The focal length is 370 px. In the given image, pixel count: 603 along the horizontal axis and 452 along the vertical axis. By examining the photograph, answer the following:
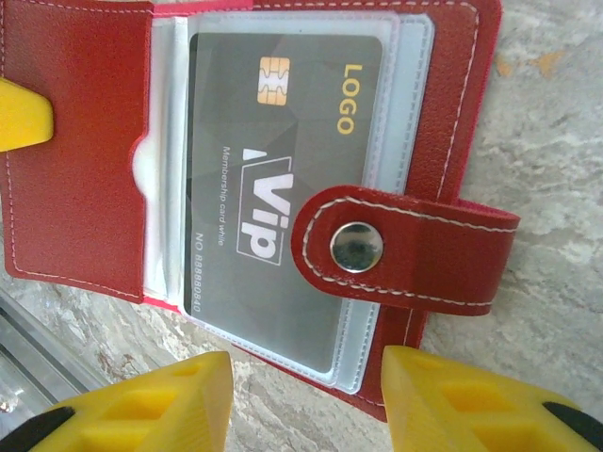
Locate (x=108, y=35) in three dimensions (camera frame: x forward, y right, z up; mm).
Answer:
(115, -61, 61)

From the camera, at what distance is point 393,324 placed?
9.1cm

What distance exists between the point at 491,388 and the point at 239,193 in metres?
0.08

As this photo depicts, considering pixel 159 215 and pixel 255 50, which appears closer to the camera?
pixel 255 50

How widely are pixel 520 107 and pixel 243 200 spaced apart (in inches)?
2.77

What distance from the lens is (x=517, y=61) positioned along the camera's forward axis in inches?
2.89

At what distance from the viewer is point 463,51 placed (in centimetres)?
7.3

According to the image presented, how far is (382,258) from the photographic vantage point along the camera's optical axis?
7.5 centimetres

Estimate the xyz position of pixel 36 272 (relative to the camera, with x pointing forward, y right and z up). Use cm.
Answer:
(13.9, -10.2, -1.8)

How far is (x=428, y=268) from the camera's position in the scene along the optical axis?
0.07m

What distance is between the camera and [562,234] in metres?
0.08

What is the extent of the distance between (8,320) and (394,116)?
264mm

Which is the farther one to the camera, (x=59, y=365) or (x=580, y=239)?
(x=59, y=365)

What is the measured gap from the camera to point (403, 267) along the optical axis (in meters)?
0.07

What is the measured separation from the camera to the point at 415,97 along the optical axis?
78mm

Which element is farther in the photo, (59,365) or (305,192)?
(59,365)

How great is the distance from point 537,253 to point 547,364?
0.03 metres

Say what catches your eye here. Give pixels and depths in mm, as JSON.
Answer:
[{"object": "dark grey credit card", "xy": [273, 188], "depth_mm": 99}, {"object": "snap strap", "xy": [405, 250], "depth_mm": 74}, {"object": "red card holder", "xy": [85, 169], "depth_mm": 127}]
